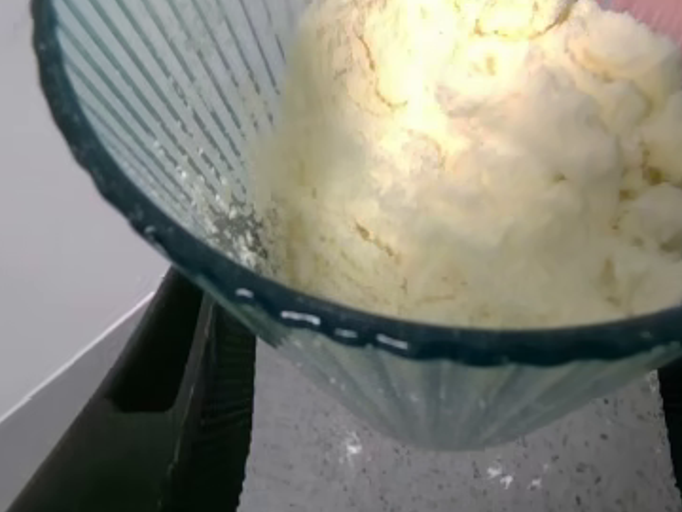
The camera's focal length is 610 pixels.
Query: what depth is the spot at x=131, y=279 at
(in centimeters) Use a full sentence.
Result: The distance between the camera and the spot at x=131, y=279 comes out to 61 cm.
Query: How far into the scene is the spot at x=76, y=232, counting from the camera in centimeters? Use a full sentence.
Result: The distance between the camera and the spot at x=76, y=232 comes out to 54 cm.
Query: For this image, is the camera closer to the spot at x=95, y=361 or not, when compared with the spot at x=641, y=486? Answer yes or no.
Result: No.
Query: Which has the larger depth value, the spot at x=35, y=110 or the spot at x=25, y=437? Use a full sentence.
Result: In this photo, of the spot at x=35, y=110 and the spot at x=25, y=437, the more distant one is the spot at x=25, y=437.
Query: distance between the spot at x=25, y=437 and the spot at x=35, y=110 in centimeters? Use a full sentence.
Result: As the crow flies, the spot at x=25, y=437 to the spot at x=35, y=110 is 50 cm.
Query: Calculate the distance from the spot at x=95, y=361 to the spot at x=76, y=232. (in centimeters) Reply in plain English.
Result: Straight-line distance, the spot at x=95, y=361 to the spot at x=76, y=232: 21 cm.
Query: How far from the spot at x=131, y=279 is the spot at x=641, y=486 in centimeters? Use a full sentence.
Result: A straight line from the spot at x=641, y=486 to the spot at x=131, y=279 would be 49 cm long.
